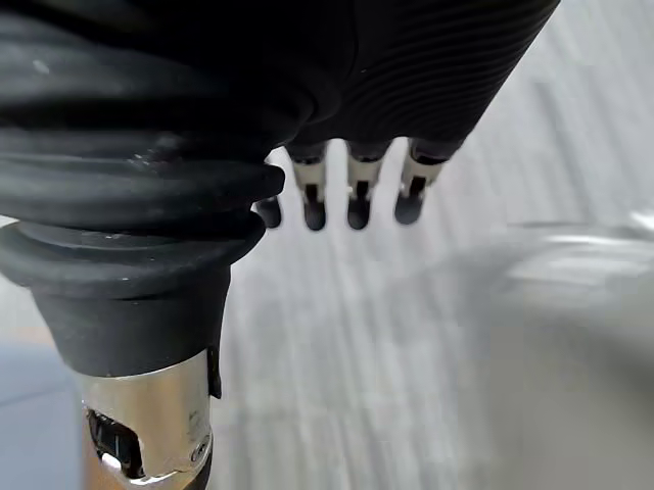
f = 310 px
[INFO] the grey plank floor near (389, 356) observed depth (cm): 55
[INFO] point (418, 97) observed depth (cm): 8
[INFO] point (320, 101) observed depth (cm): 7
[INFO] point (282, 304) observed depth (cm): 63
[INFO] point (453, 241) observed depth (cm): 53
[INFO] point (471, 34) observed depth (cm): 6
